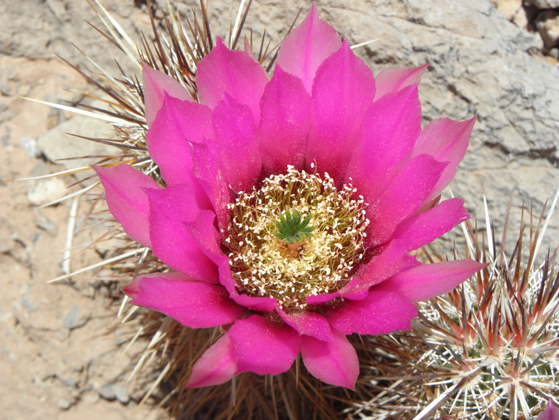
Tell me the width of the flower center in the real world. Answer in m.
0.031 metres

